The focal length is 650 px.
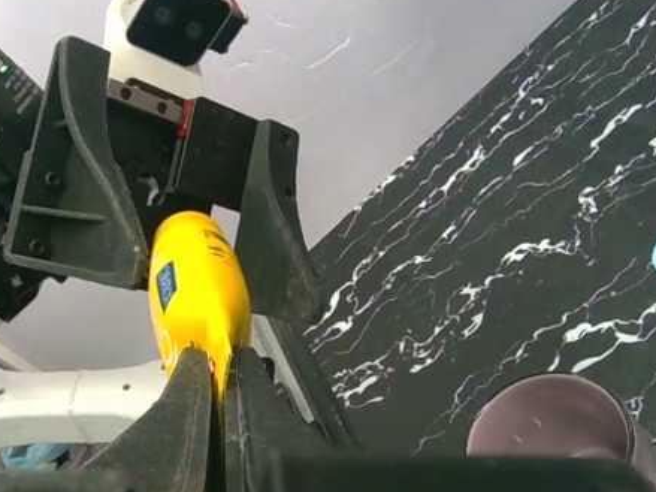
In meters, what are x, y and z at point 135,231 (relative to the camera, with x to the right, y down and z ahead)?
(-0.069, -0.005, 0.225)

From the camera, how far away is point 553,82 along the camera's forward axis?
0.711m

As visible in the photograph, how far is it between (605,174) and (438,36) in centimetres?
30.1

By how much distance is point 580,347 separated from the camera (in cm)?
48.7

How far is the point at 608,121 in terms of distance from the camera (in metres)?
0.621

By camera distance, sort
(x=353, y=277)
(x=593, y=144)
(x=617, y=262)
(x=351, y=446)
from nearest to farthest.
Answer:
(x=617, y=262), (x=351, y=446), (x=593, y=144), (x=353, y=277)

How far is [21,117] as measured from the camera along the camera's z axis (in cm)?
32.6

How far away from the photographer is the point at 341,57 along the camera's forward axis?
30.41 inches

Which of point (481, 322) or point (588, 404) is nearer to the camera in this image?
point (588, 404)

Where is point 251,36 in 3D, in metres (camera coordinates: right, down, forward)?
(-0.088, -0.234, 0.731)

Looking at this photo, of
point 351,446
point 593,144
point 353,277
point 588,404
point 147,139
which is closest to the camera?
point 147,139

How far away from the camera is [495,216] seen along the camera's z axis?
0.634m

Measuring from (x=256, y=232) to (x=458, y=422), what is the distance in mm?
273

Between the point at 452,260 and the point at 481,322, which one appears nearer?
the point at 481,322

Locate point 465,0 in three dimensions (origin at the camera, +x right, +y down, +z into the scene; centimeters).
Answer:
(15.4, -28.2, 78.8)

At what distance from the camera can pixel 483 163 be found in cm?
69.7

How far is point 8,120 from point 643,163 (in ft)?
1.582

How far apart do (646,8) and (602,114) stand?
0.465ft

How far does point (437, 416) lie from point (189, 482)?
1.560 ft

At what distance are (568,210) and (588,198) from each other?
1.7 centimetres

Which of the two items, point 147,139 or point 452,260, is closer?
point 147,139

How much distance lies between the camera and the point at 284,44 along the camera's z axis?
2.446 ft

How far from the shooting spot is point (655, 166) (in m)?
0.555
